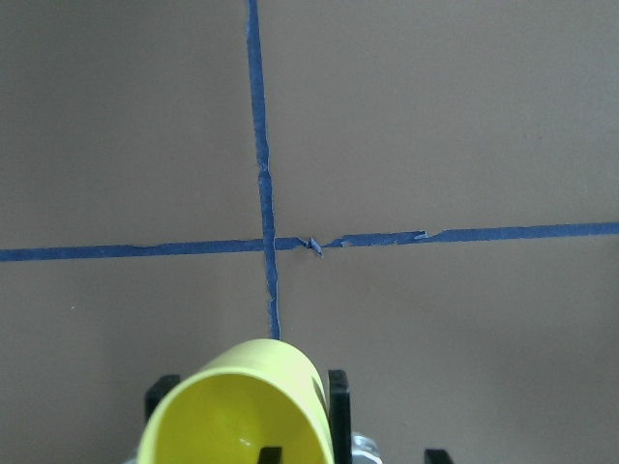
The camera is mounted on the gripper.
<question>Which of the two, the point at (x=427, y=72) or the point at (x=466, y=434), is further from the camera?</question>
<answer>The point at (x=466, y=434)</answer>
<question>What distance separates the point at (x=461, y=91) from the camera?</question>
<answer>~33.9 cm</answer>
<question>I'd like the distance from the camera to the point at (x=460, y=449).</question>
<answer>~39.4 cm</answer>
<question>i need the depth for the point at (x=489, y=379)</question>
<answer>~38.2 cm</answer>
